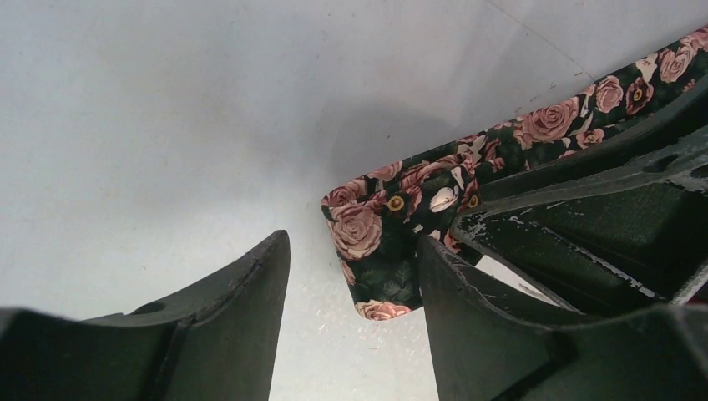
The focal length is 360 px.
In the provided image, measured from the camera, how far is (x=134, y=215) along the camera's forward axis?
15.1 centimetres

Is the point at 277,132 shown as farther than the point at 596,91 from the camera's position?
No

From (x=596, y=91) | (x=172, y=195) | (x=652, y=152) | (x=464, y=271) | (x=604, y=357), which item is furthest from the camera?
(x=596, y=91)

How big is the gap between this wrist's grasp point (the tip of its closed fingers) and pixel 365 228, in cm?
0.9

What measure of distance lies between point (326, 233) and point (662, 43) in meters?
0.238

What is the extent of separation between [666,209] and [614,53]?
0.463ft

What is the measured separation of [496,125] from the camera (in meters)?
0.196

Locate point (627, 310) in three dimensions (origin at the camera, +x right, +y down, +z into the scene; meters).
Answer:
(0.098, 0.039, 0.129)

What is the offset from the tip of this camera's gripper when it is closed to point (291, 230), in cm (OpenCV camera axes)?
(-2.9, -0.4, 2.4)

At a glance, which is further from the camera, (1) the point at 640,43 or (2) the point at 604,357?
(1) the point at 640,43

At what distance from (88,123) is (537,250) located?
0.608 ft

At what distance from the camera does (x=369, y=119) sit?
0.571 ft

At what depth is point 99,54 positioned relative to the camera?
13.6 cm

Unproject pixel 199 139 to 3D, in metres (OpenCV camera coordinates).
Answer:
(-0.067, -0.027, 0.153)

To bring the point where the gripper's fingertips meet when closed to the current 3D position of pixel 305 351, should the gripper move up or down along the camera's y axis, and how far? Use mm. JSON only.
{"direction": "down", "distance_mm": 62}

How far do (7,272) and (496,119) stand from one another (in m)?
0.234

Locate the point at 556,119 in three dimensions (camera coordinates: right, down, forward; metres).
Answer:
(0.111, -0.046, 0.198)

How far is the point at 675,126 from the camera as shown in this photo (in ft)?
0.454

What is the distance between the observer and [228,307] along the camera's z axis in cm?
8.0

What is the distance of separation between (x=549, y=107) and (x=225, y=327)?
197mm

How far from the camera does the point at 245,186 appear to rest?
6.41 inches

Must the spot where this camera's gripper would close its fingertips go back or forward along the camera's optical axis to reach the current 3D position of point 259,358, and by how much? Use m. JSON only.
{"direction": "back", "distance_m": 0.044}

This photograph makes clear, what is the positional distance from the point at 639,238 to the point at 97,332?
0.499 ft

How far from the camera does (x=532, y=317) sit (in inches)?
2.66

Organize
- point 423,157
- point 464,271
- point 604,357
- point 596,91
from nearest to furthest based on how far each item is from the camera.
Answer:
point 604,357, point 464,271, point 423,157, point 596,91

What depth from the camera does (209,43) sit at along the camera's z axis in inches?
5.78
